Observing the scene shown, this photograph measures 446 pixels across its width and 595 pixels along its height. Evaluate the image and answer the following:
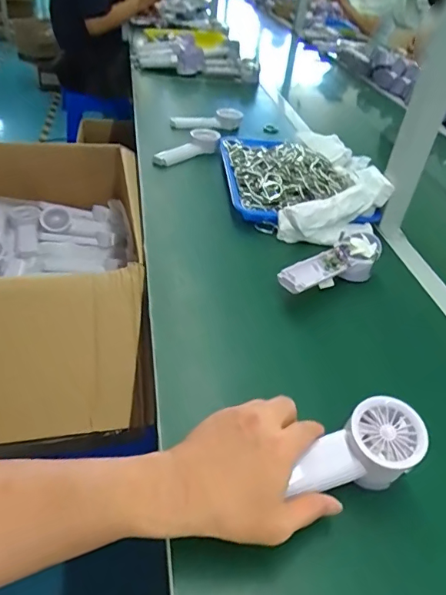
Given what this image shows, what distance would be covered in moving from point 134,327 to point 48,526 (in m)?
0.374

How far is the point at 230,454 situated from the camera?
347mm

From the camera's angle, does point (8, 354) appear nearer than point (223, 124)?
Yes

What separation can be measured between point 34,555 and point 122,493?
8.5cm

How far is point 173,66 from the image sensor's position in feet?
4.631

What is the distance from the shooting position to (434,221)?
1028 millimetres

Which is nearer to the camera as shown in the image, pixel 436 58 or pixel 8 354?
pixel 436 58

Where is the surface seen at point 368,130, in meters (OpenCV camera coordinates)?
(0.568, -0.652, 1.833)

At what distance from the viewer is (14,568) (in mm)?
343

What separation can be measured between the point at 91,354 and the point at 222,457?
0.421 meters

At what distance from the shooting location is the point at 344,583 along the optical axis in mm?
491

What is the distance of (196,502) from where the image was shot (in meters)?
0.326

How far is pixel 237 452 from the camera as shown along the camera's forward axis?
0.347 metres

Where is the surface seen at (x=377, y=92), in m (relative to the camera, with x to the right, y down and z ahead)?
(0.556, -0.735, 1.687)

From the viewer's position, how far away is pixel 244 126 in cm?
114.8

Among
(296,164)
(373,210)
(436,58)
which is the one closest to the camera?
(436,58)

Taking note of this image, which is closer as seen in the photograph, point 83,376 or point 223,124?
point 83,376

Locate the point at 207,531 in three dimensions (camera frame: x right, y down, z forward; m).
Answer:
(-0.011, 0.164, 0.330)

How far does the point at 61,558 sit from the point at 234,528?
0.134 meters

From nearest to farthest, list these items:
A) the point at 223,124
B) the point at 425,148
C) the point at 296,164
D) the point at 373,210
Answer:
the point at 425,148 → the point at 373,210 → the point at 296,164 → the point at 223,124

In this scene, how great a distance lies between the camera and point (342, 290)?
2.243 ft

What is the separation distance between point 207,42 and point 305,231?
1.216 m

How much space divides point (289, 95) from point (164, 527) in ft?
8.778
